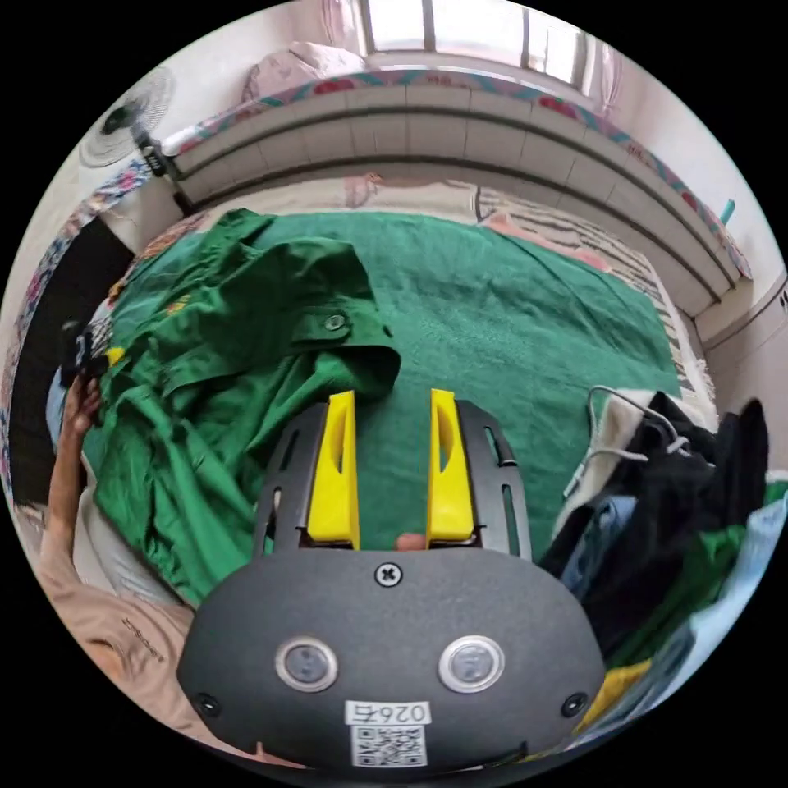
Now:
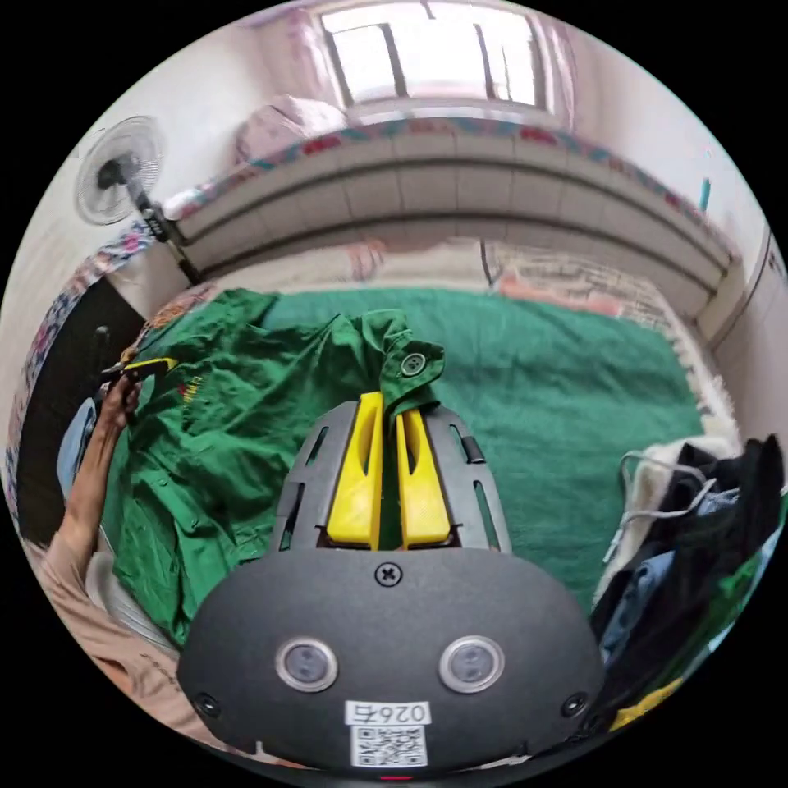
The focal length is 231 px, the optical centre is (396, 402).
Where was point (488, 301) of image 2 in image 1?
[472, 232]
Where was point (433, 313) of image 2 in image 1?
[416, 234]
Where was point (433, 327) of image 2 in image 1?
[413, 245]
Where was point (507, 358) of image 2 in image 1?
[482, 280]
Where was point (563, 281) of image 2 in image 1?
[554, 231]
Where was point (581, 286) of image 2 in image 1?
[572, 240]
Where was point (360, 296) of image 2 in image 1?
[349, 217]
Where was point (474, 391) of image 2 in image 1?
[445, 305]
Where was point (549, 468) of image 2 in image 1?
[511, 384]
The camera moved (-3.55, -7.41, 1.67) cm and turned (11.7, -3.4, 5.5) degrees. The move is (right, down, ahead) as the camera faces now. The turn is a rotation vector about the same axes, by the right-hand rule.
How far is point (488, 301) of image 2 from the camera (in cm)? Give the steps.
In image 1: (472, 232)
Lens distortion: too large to triangulate
Depth by eye ≈ 42.1 cm
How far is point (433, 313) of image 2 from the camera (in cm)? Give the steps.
In image 1: (416, 234)
Lens distortion: too large to triangulate
Depth by eye ≈ 41.9 cm
